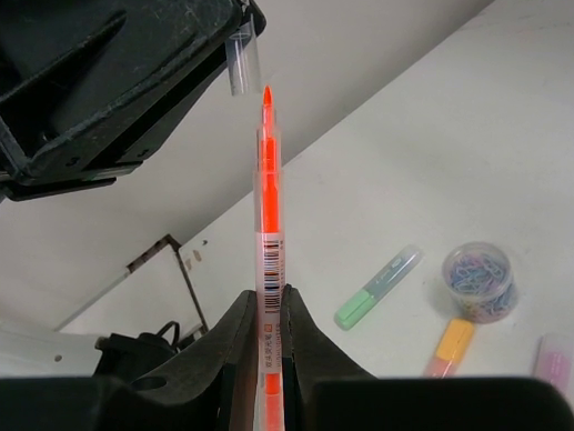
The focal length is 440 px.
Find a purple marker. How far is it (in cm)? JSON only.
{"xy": [553, 369], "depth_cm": 35.2}
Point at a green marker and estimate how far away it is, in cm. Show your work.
Pixel: (368, 297)
Edges: (338, 325), (418, 248)
Apparent span = √((418 − 338)² + (325 − 248)²) = 111 px
Physical span ≈ 12.2 cm
Distance from the camera = focal length × physical span / apparent span = 440 × 12.2 / 111 = 48.4 cm
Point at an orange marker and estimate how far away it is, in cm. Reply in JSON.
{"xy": [267, 182], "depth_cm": 12.9}
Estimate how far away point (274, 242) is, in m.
0.129
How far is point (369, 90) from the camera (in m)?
0.729
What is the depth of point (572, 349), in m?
0.360
